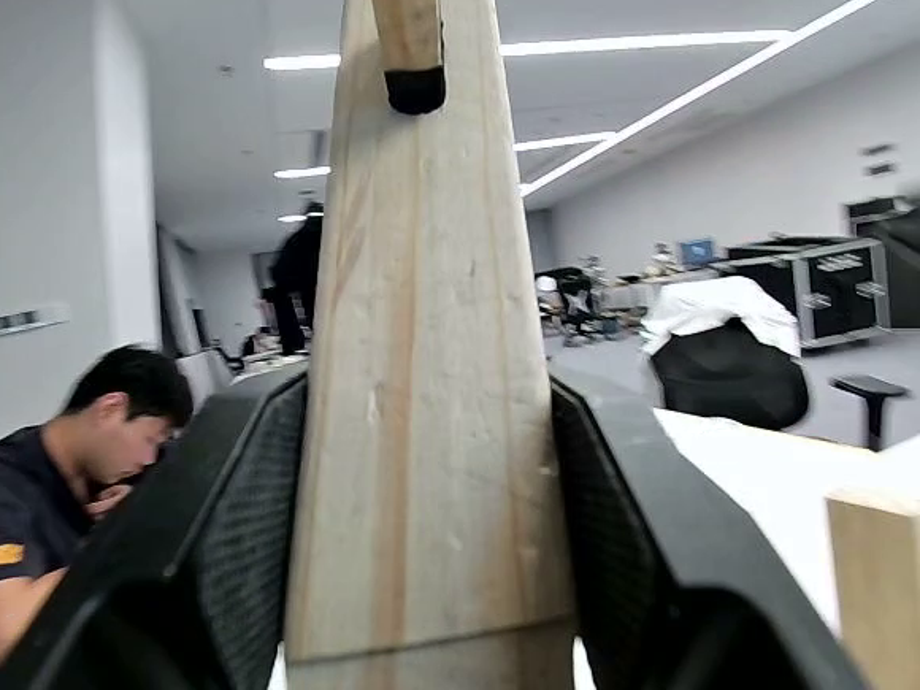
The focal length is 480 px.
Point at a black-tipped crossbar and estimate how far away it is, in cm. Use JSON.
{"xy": [405, 10], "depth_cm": 8.9}
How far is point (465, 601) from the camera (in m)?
0.065
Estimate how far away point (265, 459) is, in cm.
6.6
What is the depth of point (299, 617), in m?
0.065
